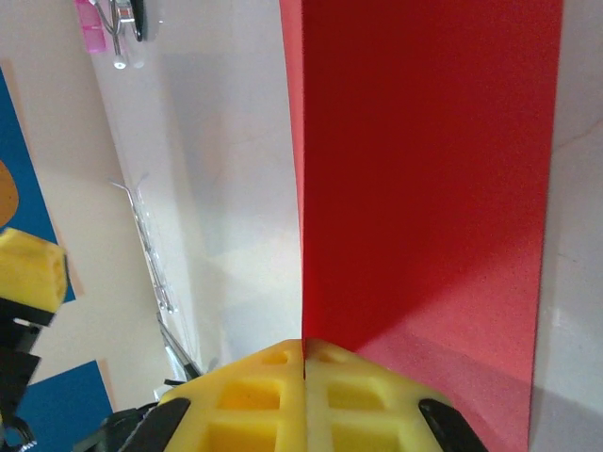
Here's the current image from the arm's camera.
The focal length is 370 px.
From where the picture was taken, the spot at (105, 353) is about 69.9 cm away.
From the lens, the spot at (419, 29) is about 9.3 cm away.
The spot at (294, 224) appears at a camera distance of 17.9 cm.
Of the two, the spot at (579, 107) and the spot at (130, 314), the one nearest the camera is the spot at (579, 107).
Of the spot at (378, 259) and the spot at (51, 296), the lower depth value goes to the spot at (378, 259).
